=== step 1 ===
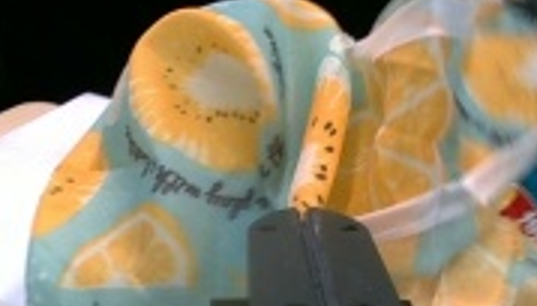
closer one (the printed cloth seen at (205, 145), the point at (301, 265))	the point at (301, 265)
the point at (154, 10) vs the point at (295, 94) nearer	the point at (295, 94)
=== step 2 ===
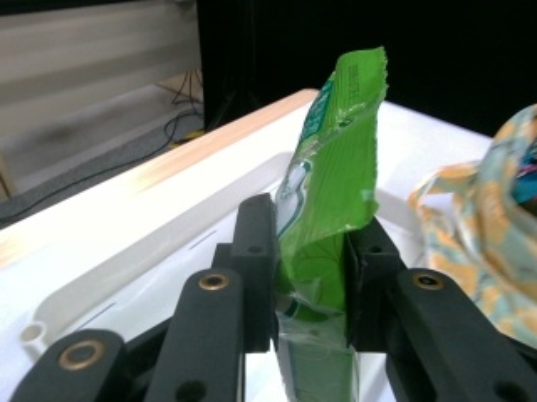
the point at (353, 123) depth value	8.8 cm
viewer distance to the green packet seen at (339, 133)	8.8 cm
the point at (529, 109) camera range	32.9 cm
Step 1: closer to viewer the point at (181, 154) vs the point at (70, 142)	the point at (181, 154)
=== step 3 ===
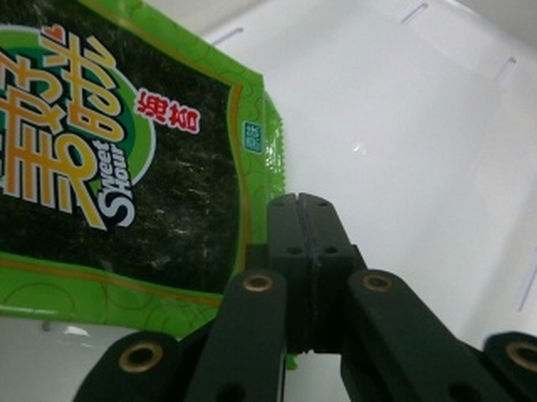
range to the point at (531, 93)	21.1 cm
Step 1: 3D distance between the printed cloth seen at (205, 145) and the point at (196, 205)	1.3 cm
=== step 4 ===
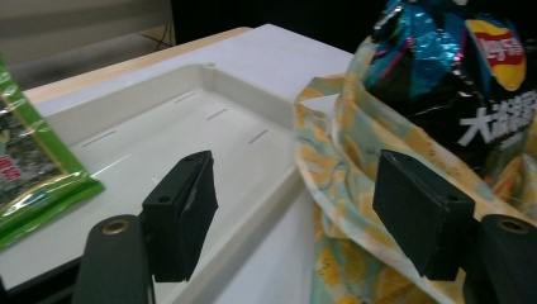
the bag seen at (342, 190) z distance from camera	18.6 cm
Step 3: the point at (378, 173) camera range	16.4 cm
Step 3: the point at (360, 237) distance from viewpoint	14.7 cm
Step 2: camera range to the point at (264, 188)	42.6 cm
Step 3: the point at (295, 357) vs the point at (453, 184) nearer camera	the point at (295, 357)
